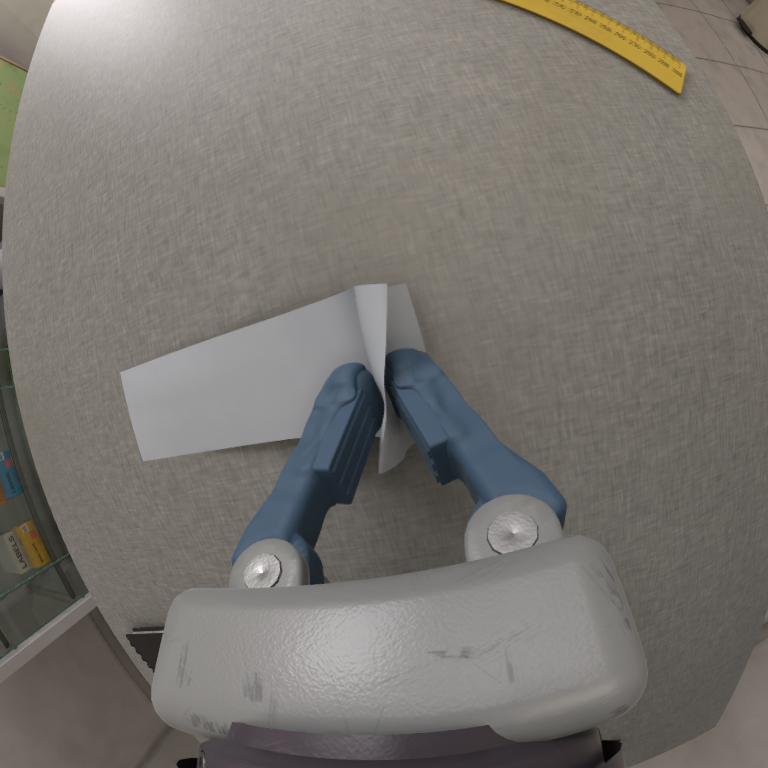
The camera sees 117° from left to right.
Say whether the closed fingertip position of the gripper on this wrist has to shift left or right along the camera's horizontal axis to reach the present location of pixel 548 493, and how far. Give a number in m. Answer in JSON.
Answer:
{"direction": "right", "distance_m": 0.032}

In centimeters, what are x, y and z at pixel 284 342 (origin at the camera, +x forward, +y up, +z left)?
(15.7, 1.8, 4.3)

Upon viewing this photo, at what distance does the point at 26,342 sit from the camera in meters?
0.200

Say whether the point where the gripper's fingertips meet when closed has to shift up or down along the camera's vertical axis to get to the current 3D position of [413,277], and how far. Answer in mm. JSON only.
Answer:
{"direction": "up", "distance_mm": 46}

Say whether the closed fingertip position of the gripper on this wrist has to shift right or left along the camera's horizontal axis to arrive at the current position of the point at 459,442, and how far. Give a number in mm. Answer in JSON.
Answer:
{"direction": "right", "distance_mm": 17}

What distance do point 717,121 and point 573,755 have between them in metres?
0.284

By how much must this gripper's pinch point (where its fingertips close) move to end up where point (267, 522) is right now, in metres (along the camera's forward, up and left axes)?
(-0.042, -0.033, 0.027)

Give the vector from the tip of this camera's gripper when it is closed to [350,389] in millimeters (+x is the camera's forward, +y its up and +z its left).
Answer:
(-16, -2, 9)

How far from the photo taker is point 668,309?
0.143 m

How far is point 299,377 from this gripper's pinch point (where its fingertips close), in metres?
0.051

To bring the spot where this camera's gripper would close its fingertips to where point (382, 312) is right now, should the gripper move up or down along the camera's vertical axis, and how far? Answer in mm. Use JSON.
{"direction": "up", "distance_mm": 19}

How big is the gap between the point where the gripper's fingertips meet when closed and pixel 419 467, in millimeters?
62

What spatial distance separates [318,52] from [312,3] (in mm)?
52

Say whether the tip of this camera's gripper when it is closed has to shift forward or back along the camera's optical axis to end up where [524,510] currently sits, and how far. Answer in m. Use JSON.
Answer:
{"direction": "back", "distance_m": 0.060}

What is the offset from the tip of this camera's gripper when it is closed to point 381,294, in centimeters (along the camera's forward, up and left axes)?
(-2.3, 2.4, 0.0)

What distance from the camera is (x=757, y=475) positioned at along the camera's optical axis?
0.143 meters

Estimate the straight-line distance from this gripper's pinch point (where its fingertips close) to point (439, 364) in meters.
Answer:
0.047

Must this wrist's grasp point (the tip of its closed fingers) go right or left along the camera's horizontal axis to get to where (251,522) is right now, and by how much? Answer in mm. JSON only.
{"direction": "left", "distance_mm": 31}

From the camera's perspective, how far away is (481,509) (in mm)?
66

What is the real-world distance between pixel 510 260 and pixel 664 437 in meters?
0.117
